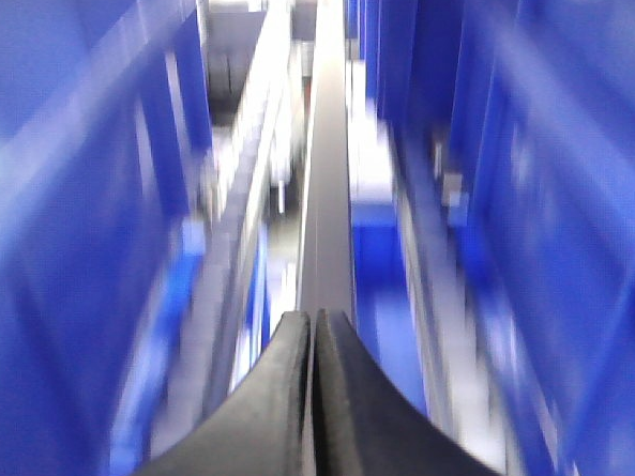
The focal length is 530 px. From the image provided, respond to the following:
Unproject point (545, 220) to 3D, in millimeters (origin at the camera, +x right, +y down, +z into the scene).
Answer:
(122, -9, 287)

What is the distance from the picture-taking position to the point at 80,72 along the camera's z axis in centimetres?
46.0

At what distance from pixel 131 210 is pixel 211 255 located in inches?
5.04

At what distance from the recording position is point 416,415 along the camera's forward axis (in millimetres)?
76

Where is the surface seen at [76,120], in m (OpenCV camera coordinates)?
(-0.106, -0.052, 0.232)

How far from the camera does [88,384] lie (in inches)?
10.03

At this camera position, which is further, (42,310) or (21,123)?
(21,123)

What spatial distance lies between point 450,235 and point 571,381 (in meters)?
0.19

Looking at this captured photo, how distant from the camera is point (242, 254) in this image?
0.43m

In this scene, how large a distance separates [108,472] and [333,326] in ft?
0.75

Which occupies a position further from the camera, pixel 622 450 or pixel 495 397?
pixel 495 397

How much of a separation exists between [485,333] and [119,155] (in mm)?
253

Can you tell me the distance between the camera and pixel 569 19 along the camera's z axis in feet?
0.87

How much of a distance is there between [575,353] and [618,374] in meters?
0.05

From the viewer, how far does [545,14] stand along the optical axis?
0.966 feet

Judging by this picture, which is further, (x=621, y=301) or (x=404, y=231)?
(x=404, y=231)

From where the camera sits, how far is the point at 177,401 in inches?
12.48

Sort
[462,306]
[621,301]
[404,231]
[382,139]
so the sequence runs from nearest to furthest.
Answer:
[621,301] → [462,306] → [404,231] → [382,139]

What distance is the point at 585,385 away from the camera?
0.811 feet

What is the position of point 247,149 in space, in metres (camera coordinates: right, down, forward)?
(-0.076, -0.097, 0.572)

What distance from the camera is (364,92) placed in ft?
1.75

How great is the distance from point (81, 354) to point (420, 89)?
38.0 centimetres

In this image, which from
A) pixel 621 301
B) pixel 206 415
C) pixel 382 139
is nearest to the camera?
pixel 621 301
